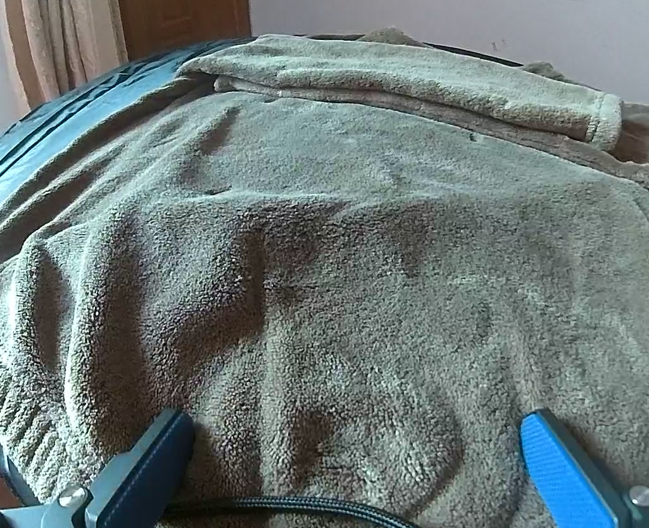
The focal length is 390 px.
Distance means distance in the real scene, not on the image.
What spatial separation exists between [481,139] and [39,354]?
0.891 feet

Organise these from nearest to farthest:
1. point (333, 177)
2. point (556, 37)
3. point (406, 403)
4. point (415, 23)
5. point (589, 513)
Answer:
point (589, 513) → point (406, 403) → point (333, 177) → point (556, 37) → point (415, 23)

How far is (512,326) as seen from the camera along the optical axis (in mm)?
129

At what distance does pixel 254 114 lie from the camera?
0.293 meters

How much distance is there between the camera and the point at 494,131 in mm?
237

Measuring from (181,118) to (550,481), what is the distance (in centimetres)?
35.1

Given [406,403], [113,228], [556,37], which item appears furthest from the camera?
[556,37]

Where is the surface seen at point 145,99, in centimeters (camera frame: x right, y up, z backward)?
(-17.6, 16.2, -32.9)

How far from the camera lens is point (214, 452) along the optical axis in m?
0.103

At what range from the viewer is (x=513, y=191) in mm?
188

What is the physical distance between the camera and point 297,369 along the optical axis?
0.397ft

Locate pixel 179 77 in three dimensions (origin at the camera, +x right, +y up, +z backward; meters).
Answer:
(-0.151, 0.193, -0.350)

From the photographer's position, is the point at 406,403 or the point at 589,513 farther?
the point at 406,403

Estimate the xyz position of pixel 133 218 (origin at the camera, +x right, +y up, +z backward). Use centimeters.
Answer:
(-8.5, 2.1, -15.8)

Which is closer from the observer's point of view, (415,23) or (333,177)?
(333,177)

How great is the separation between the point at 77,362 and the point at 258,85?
291 millimetres

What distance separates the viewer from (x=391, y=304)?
141 mm

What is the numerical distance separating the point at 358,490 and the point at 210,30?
2.052 m

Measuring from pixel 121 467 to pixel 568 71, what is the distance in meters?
1.727

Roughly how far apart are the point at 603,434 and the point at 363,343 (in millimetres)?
87

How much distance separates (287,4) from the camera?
5.358ft

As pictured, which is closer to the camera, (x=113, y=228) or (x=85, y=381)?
(x=85, y=381)

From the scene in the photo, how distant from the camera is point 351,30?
1.582 meters
